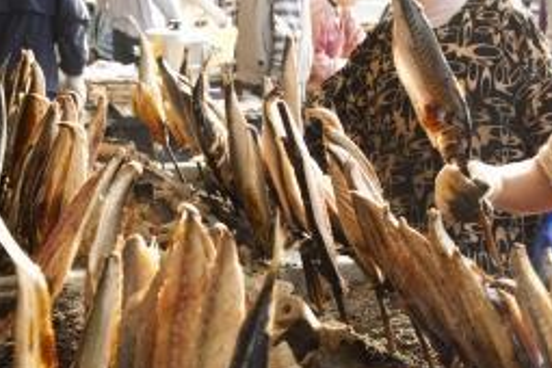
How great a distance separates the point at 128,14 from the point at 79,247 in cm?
779

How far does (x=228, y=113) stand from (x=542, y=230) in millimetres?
978

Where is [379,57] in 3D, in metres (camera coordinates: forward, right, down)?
(3.48, 0.30, -0.36)

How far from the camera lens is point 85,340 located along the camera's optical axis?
1681mm

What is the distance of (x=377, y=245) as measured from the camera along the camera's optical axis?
2.36 meters

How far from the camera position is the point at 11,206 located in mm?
3084

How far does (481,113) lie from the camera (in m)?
3.28

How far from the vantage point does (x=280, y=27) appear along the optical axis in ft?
19.7

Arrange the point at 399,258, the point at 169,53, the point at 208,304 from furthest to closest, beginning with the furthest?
the point at 169,53
the point at 399,258
the point at 208,304

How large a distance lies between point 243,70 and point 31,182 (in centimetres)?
382

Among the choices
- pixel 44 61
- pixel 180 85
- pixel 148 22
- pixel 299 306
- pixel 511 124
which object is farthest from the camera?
pixel 148 22

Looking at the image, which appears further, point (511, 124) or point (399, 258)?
point (511, 124)

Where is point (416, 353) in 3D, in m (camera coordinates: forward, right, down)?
(2.69, 0.31, 0.38)

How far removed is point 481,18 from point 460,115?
67cm

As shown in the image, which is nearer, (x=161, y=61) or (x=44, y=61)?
(x=161, y=61)

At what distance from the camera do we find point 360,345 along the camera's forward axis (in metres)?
2.62

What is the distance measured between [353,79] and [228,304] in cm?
205

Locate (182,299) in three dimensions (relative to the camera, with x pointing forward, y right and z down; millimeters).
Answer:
(1652, -126, 157)

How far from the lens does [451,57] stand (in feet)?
10.8

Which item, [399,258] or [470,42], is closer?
[399,258]

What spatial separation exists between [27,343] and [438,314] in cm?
82

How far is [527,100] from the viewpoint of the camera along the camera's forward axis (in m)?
3.27

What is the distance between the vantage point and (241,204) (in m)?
3.14
